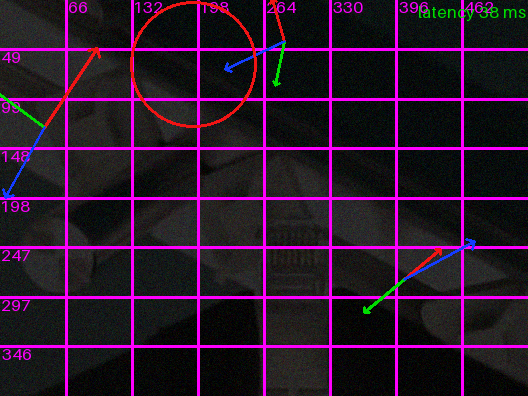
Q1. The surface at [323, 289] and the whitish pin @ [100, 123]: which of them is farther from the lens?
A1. The whitish pin @ [100, 123]

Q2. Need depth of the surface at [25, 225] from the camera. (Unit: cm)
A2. 24.8 centimeters

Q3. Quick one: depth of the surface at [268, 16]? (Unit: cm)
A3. 22.3 centimeters

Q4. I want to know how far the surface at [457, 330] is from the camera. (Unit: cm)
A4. 19.0 centimeters

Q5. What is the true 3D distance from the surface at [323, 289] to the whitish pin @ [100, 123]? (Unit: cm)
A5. 6.5 centimeters

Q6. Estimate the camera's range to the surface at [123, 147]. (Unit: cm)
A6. 19.9 centimeters

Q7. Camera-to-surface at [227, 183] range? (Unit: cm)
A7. 19.5 centimeters

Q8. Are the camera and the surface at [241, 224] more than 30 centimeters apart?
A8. No

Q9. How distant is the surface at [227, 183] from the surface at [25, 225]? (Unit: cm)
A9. 7.2 centimeters

